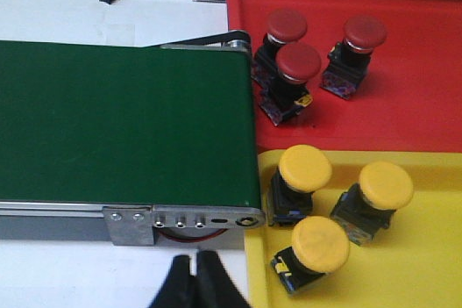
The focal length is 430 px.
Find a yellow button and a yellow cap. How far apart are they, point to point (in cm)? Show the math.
Yellow button: pixel (320, 240), depth ≈ 28.2 cm
Yellow cap: pixel (386, 185), depth ≈ 30.3 cm
Offset across the image ≈ 6.3 cm
Depth offset = 30.3 − 28.2 = 2.1 cm
Total distance = √(offset across the image² + depth offset²) = √(6.3² + 2.1²) = 6.6 cm
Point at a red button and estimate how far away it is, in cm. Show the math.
Pixel: (287, 25)
Edge pixels: (267, 25), (306, 25)
Span in pixels = 306 − 267 = 39 px
Actual span ≈ 3.4 cm
Depth = focal length × actual span ÷ span in pixels = 430 × 3.4 ÷ 39 = 37.5 cm
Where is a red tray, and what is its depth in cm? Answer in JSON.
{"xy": [414, 103], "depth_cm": 44.1}
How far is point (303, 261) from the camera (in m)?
0.278
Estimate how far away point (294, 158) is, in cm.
31.3
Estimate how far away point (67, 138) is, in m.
0.321
